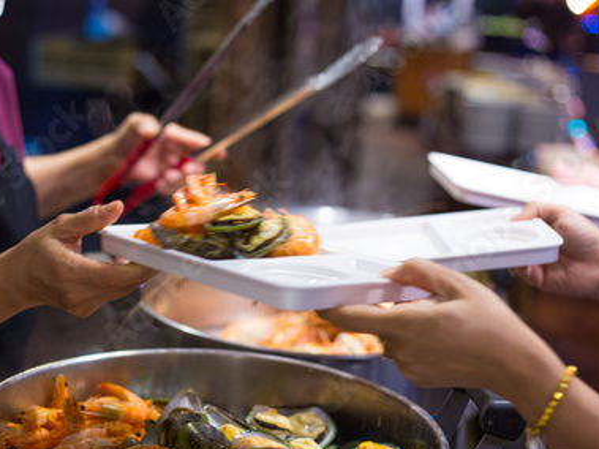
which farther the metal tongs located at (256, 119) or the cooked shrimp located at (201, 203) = the metal tongs
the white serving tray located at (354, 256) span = 370 millimetres
